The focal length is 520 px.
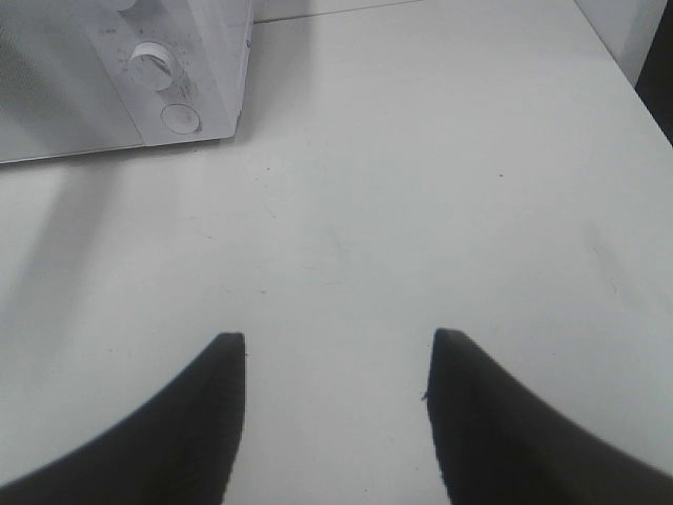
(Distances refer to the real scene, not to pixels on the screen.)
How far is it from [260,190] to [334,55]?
229 mm

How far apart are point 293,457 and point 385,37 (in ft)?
1.620

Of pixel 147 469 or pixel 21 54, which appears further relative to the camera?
pixel 21 54

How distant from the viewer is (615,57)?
0.565 m

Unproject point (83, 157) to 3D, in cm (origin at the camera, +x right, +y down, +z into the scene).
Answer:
(-26.8, -8.0, 56.3)

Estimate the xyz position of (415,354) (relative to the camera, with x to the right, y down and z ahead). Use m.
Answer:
(0.057, 0.086, 0.375)

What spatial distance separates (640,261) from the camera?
403 millimetres

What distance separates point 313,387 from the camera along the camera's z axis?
368 millimetres

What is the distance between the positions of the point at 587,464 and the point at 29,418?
413mm

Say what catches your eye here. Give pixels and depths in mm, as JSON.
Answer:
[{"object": "round button", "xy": [180, 117], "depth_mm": 507}, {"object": "microwave", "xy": [96, 85], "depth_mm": 477}, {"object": "bare white table", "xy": [442, 158], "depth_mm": 498}]

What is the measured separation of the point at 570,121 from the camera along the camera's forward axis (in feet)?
1.672

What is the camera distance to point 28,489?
0.062 metres

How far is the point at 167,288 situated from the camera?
1.438ft

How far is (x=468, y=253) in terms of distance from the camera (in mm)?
426

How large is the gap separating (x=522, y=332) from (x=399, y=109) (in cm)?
27.4

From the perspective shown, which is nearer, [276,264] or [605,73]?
[276,264]

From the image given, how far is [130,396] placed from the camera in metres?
0.381

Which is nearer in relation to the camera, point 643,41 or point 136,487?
point 136,487
